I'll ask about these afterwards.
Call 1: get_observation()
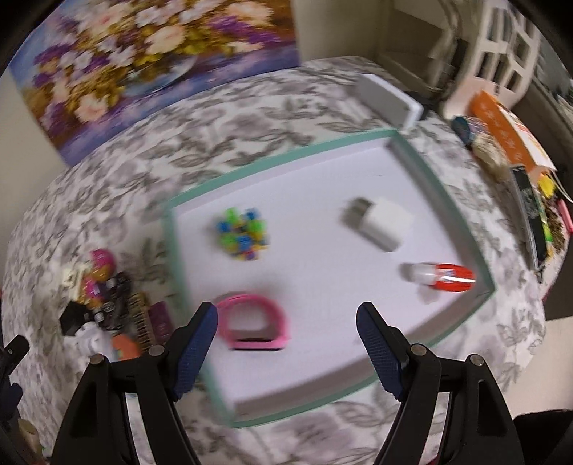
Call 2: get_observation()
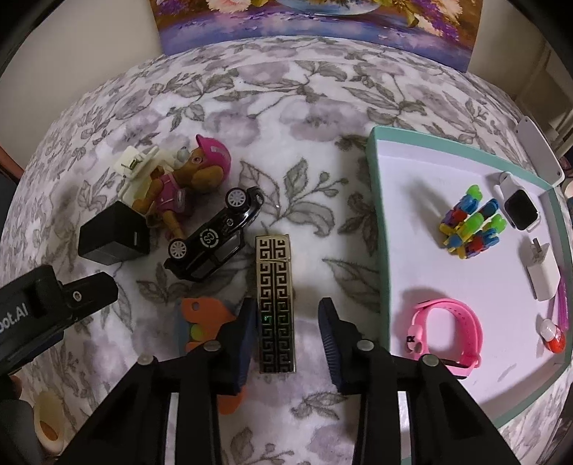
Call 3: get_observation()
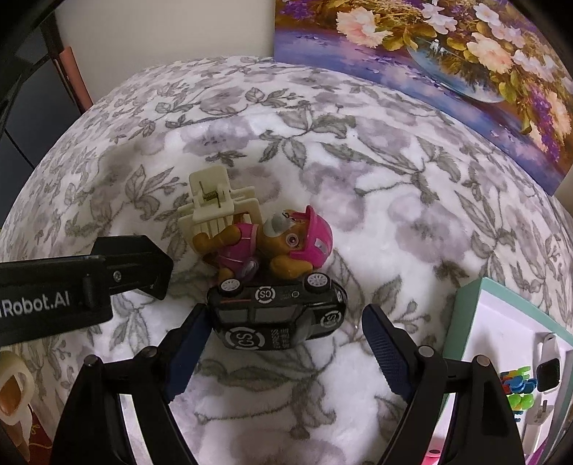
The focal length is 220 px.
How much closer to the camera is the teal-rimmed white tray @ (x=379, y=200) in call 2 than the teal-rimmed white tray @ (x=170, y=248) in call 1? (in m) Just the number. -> 0.073
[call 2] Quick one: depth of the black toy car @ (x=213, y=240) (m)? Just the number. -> 0.118
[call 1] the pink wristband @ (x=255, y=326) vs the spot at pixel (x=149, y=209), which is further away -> spot at pixel (x=149, y=209)
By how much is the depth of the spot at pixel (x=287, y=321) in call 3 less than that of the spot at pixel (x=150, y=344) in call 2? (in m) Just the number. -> 0.029
